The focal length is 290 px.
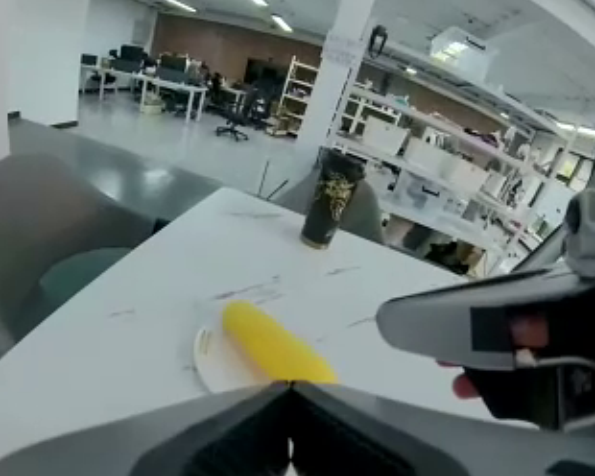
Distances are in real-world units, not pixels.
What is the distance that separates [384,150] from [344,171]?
6.513 feet

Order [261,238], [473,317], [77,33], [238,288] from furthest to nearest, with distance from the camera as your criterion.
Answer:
[77,33] → [261,238] → [238,288] → [473,317]

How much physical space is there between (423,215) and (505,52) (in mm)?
2487

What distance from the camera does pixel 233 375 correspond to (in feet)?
0.942

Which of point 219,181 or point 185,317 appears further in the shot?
point 219,181

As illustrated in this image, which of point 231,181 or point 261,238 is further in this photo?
point 231,181

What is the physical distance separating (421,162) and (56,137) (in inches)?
150.96

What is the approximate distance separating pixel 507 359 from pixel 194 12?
6.402 m

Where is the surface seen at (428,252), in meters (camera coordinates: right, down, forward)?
(1.328, 0.144, 2.803)

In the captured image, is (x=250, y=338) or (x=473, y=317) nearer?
(x=473, y=317)

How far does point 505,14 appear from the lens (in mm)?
2145

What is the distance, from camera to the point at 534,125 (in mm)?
2296

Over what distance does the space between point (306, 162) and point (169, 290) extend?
2.014m

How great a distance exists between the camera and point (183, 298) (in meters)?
0.361

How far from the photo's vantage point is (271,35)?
455.4 centimetres

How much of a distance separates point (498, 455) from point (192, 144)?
13.919 ft

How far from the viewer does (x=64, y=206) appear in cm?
51.6

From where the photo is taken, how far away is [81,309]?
0.286 m

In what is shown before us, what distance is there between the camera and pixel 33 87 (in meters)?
2.448

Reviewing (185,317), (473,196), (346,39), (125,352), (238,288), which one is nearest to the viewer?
(125,352)

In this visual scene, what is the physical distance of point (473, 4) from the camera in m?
2.256

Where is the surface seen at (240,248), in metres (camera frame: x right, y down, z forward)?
(-0.100, 0.019, 0.506)

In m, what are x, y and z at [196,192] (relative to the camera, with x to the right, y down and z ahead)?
(-0.928, -0.419, 2.572)
